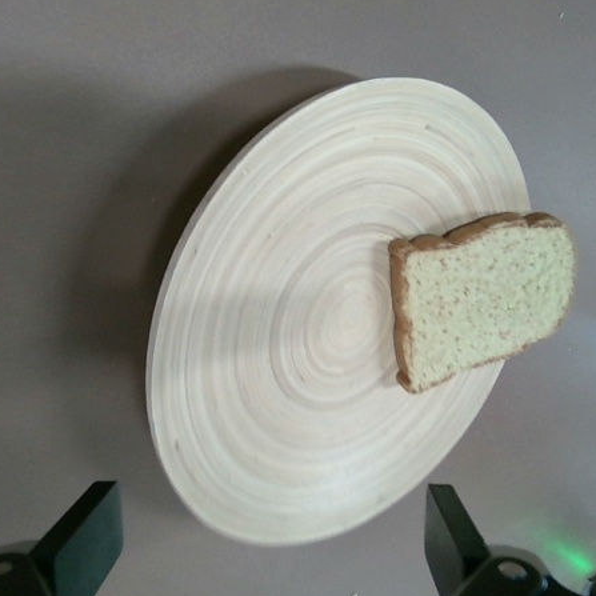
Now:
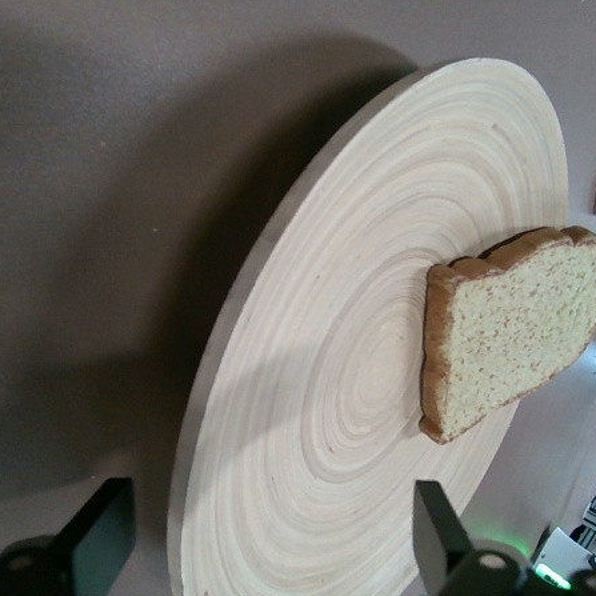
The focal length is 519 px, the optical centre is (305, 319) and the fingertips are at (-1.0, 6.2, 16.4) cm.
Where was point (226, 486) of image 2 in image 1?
[195, 376]
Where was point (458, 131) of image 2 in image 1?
[388, 131]
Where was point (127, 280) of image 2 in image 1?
[131, 233]
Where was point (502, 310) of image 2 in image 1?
[459, 279]
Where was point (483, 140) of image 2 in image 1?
[420, 138]
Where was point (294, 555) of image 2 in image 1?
[266, 453]
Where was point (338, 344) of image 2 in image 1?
[300, 293]
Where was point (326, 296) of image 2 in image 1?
[281, 252]
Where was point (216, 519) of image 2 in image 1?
[187, 397]
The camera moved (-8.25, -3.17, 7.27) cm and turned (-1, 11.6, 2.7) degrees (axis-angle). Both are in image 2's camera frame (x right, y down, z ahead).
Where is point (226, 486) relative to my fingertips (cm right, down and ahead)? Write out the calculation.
In image 1: (195, 376)
Lens distortion: small
Corrected for the turn = (195, 376) rotated by (1, -11.6, -2.7) degrees = (82, 378)
Parallax in x = 82 - 226 = -144 px
Pixels from centre = 82 - 305 = -223 px
Depth = (focal length * move right - pixels from centre * move ahead) / parallax = (519 * (-8.25) - (-223) * 7.27) / (-144) = (-4281.75 - (-1621.21)) / (-144) = -2660.54 / (-144) = 18.5 cm
Right of the camera = (x - centre x) * depth / focal length = (226 - 305) * 18.5 / 519 = -2.8 cm
Down from the camera = (y - centre y) * depth / focal length = (486 - 319) * 18.5 / 519 = 6.0 cm
Offset = (right, down, depth) - fingertips = (-2.8, 6.0, 18.5) - (-1.0, 6.2, 16.4) = (-1.8, -0.2, 2.1) cm
Would closing now pinch that exact spot? no
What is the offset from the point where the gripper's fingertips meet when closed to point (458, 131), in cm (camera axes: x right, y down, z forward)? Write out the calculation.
In image 1: (388, 131)
Lens distortion: small
Corrected for the turn = (388, 131) rotated by (1, -11.6, -2.7) degrees = (273, 121)
Parallax in x = 273 - 458 = -185 px
Pixels from centre = 273 - 305 = -32 px
Depth = (focal length * move right - pixels from centre * move ahead) / parallax = (519 * (-8.25) - (-32) * 7.27) / (-185) = (-4281.75 - (-232.64)) / (-185) = -4049.11 / (-185) = 21.9 cm
Right of the camera = (x - centre x) * depth / focal length = (458 - 305) * 21.9 / 519 = 6.5 cm
Down from the camera = (y - centre y) * depth / focal length = (131 - 319) * 21.9 / 519 = -7.9 cm
Offset = (right, down, depth) - fingertips = (6.5, -7.9, 21.9) - (-1.0, 6.2, 16.4) = (7.5, -14.1, 5.5) cm
Would closing now pinch that exact spot? no
